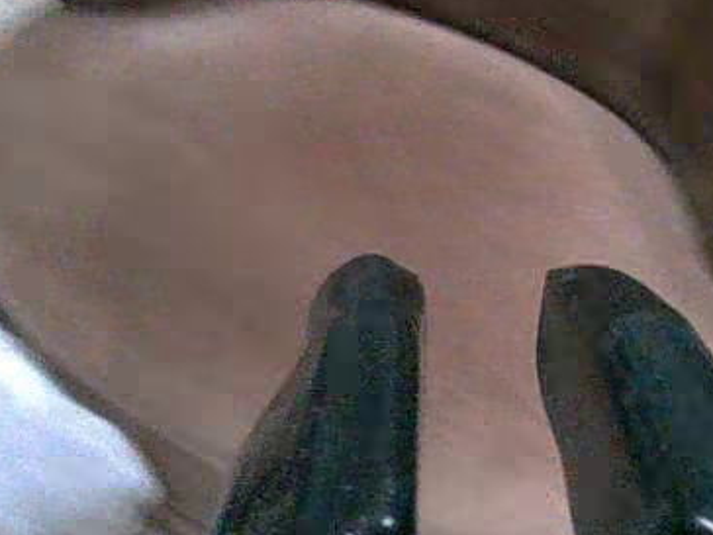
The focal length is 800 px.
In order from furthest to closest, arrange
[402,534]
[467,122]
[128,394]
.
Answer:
[467,122] → [128,394] → [402,534]

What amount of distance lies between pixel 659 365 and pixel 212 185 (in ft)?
1.755

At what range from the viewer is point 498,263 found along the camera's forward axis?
586 millimetres

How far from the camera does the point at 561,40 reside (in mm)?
754

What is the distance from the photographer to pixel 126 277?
559 mm

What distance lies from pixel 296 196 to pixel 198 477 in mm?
205

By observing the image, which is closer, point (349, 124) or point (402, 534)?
point (402, 534)

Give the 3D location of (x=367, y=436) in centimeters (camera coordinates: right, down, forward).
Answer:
(0.1, 1.3, 6.3)

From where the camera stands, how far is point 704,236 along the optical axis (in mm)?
649

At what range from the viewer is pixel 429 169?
0.633m

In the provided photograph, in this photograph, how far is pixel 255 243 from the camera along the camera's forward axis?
1.848ft

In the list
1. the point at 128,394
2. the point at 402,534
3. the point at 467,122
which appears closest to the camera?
the point at 402,534

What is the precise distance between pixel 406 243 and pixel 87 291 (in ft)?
0.737

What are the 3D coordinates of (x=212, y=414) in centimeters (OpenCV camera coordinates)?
(-9.3, 9.6, 53.0)

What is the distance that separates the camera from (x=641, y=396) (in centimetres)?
6.6

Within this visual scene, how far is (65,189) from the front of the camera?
0.592 metres

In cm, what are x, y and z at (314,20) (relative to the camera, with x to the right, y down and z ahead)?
(-4.1, -24.2, 77.1)

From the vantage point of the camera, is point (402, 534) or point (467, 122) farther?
point (467, 122)

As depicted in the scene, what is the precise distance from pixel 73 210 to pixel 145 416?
15.9 centimetres

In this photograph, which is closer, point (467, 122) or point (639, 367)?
point (639, 367)

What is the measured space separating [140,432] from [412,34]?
0.466 meters

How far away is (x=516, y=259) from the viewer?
1.943 ft
